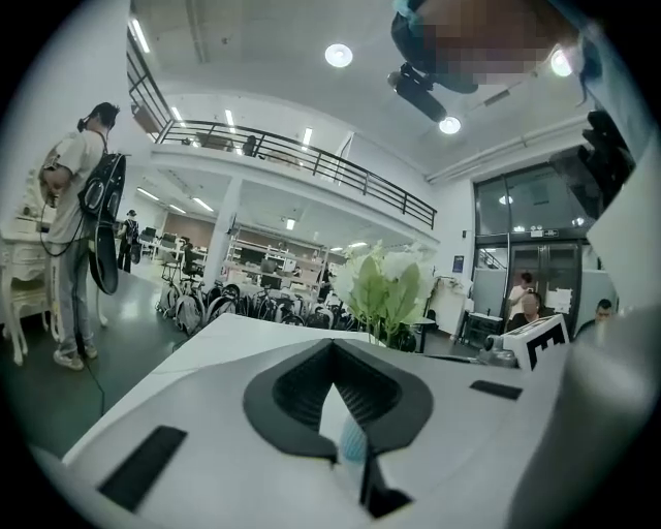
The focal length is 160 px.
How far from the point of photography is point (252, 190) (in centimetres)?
297.9

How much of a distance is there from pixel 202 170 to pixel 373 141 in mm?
4178

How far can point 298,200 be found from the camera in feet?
10.514

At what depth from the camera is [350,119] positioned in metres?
3.161

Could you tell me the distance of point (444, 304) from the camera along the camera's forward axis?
11.258 feet

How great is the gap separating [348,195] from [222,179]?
2661 mm

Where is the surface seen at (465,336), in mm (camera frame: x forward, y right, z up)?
(2886, 3282, -1746)

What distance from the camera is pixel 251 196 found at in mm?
3375

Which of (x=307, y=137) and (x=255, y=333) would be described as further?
(x=307, y=137)

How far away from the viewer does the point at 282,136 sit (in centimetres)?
276.5

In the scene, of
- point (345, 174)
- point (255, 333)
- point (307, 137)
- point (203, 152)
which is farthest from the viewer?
point (307, 137)

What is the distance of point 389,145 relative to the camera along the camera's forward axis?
3556mm

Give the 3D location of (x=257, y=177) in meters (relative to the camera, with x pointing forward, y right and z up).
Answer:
(2.576, -1.356, 1.646)

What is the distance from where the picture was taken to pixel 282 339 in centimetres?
51.7

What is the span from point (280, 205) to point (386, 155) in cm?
328.5

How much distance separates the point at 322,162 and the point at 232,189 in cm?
213.4

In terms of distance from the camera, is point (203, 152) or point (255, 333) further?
point (203, 152)
